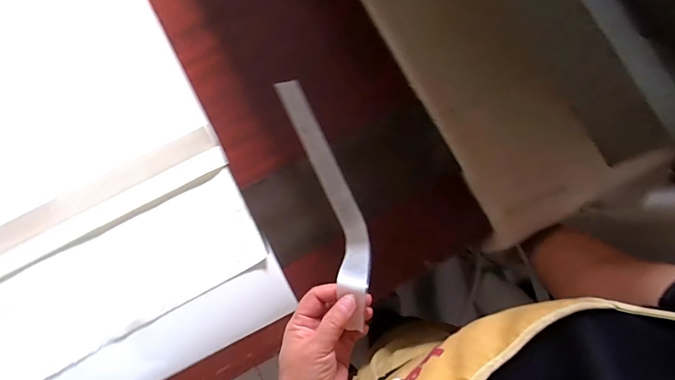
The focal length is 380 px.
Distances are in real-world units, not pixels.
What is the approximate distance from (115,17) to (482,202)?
629 mm

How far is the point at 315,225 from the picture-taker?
0.532m

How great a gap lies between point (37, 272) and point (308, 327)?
1.354 feet

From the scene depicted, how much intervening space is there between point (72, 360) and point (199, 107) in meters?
0.379

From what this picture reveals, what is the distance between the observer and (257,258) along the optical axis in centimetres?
52.0

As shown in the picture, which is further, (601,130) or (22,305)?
(22,305)

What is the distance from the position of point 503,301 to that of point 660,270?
0.962m

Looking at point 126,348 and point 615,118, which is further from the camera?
point 126,348

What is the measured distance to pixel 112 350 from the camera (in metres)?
0.496

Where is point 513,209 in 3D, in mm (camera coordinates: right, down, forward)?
(253, 28, 553)

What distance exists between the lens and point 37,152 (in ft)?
1.876

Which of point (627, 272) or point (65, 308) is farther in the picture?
point (65, 308)

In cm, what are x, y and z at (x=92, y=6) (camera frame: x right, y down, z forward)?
(-38.8, -28.9, 61.1)

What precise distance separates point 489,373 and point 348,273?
0.171m

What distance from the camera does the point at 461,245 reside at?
560mm

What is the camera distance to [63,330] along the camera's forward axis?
500 mm

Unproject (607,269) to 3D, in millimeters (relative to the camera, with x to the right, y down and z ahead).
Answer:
(284, 84, 403)

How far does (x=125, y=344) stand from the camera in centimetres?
49.9

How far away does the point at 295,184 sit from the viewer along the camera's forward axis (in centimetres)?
54.5

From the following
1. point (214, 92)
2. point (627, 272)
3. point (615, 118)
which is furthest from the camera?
point (214, 92)

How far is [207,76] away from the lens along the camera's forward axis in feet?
1.872

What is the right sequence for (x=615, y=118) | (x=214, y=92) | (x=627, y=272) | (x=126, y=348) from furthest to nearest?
(x=214, y=92), (x=126, y=348), (x=627, y=272), (x=615, y=118)

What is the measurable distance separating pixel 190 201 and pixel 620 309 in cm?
49.4
